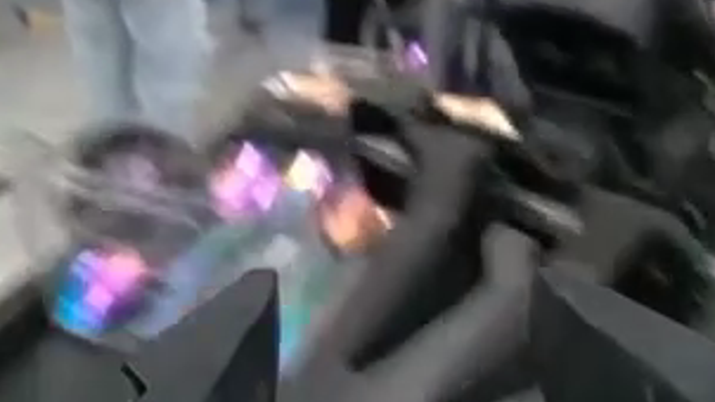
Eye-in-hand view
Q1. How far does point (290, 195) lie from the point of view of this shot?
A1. Roughly 53.8 centimetres from the viewpoint.

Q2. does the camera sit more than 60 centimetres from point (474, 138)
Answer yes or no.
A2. No.

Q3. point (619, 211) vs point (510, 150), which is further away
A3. Point (510, 150) sits farther back.

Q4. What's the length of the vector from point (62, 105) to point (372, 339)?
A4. 294.5 centimetres or so.

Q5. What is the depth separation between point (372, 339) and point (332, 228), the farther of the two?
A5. 28.3 centimetres.

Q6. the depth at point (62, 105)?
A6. Approximately 290.6 centimetres.

